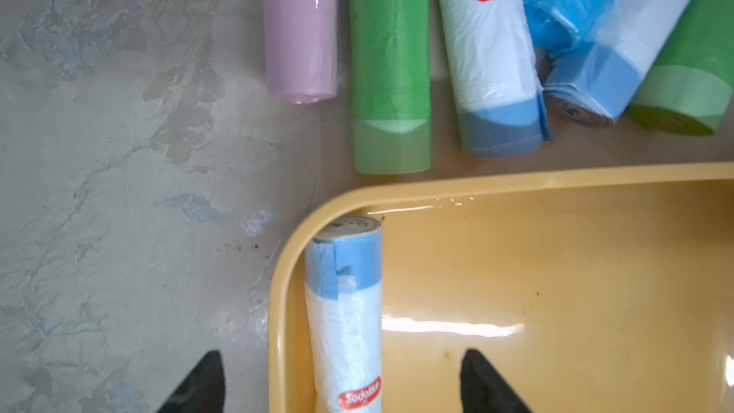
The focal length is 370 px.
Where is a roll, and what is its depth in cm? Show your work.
Position in the image: (345, 321)
Edge pixels: (313, 357), (382, 356)
Apparent size = √((382 - 313)² + (357 - 356)²) = 69 px
Real size ≈ 3.9 cm
Distance = focal length · real size / apparent size = 370 · 3.9 / 69 = 20.9 cm
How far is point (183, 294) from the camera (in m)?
0.239
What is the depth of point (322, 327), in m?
0.201
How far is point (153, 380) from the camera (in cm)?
24.1
